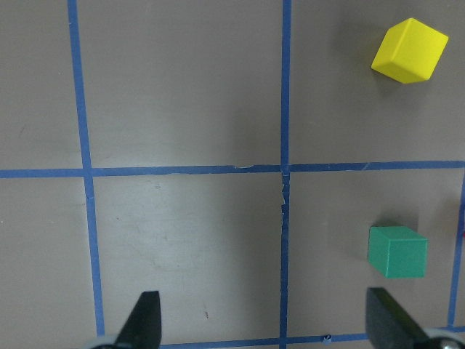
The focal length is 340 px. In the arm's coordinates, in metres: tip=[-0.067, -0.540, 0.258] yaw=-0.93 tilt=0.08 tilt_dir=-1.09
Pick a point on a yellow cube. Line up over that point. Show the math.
Yellow cube: pixel (412, 46)
Going straight down, the gripper lands at: (229, 195)
Offset right in the picture: about 0.196 m
Offset up in the picture: about 0.164 m
Picture right, in the arm's axes = (cos(yaw), sin(yaw)) = (cos(-0.93), sin(-0.93)) = (0.598, -0.802)
Picture up, in the arm's axes = (-sin(yaw), cos(yaw)) = (0.802, 0.598)
Move = offset right * picture right + offset up * picture up = 0.196 * (0.598, -0.802) + 0.164 * (0.802, 0.598) = (0.249, -0.059) m
Target = tip + move = (-0.067, -0.540) + (0.249, -0.059) = (0.182, -0.599) m
Distance to move = sqrt(0.249^2 + (-0.059)^2) = 0.256 m
Lined up already (within 0.02 m)? 0.256 >= 0.02, so no
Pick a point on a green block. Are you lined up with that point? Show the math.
Green block: pixel (397, 250)
Going straight down, the gripper lands at: (229, 195)
Offset right in the picture: about 0.195 m
Offset up in the picture: about -0.063 m
Picture right, in the arm's axes = (cos(yaw), sin(yaw)) = (cos(-0.93), sin(-0.93)) = (0.598, -0.802)
Picture up, in the arm's axes = (-sin(yaw), cos(yaw)) = (0.802, 0.598)
Move = offset right * picture right + offset up * picture up = 0.195 * (0.598, -0.802) + (-0.063) * (0.802, 0.598) = (0.066, -0.194) m
Target = tip + move = (-0.067, -0.540) + (0.066, -0.194) = (-0.001, -0.734) m
Distance to move = sqrt(0.066^2 + (-0.194)^2) = 0.205 m
Lined up (within 0.02 m)? 0.205 >= 0.02, so no
